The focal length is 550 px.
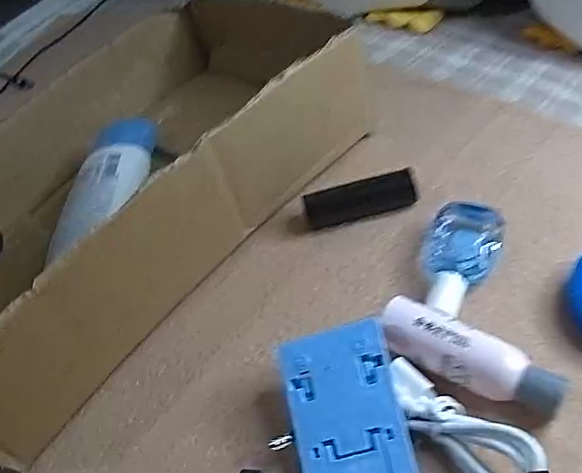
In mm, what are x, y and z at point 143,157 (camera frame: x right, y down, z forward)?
(-81, -45, 296)

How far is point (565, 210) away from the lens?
231 millimetres

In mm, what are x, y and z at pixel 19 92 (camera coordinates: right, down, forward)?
(-279, -155, 506)

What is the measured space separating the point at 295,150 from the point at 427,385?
5.02 inches

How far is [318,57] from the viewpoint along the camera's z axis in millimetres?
239

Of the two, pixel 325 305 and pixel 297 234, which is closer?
pixel 325 305

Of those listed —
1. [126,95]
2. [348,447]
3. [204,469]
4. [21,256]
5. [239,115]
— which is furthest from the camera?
[126,95]

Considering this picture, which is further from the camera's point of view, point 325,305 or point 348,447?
point 325,305

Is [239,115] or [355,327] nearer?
[355,327]

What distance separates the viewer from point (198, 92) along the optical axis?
367mm

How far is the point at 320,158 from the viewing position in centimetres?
27.3

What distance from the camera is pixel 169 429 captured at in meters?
0.206

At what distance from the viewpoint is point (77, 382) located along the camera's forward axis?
21.4cm

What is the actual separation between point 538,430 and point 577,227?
0.329 feet

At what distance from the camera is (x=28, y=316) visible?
18.2 centimetres

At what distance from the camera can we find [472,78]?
323 mm

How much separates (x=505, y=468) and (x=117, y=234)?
0.526 feet

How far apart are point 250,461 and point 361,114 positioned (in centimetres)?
18.0

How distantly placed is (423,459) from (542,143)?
17.8cm

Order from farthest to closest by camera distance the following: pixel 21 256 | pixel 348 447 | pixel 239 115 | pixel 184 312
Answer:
pixel 21 256, pixel 184 312, pixel 239 115, pixel 348 447

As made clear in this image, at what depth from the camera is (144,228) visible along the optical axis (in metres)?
0.209

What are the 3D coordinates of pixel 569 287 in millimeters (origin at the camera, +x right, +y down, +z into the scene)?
(105, 17, 191)

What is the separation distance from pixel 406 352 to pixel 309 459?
0.166 ft
